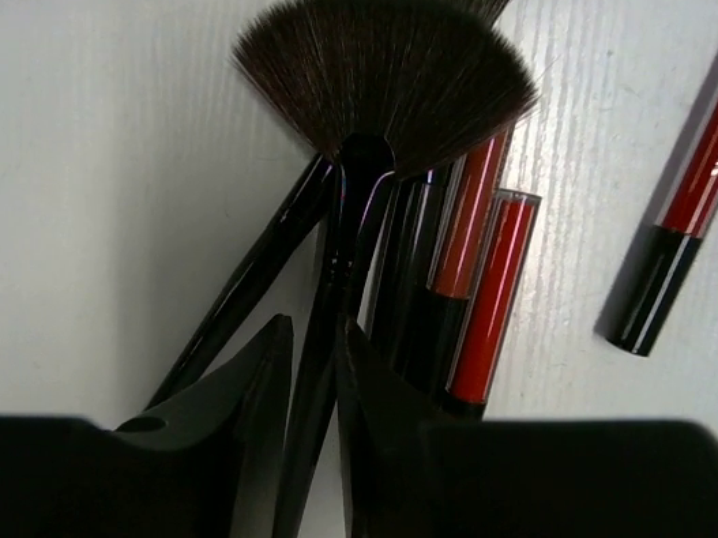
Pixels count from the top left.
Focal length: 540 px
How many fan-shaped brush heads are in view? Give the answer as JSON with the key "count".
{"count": 1}
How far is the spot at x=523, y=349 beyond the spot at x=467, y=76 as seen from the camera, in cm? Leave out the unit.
3.7
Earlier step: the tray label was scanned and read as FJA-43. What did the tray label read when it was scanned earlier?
FJA-43
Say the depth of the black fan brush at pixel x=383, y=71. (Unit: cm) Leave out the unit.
14.0
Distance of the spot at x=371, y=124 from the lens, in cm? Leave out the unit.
14.5
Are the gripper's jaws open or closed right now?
Slightly open
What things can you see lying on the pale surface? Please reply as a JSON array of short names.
["fan brush", "lip gloss tubes", "black-handled sticks or brushes"]
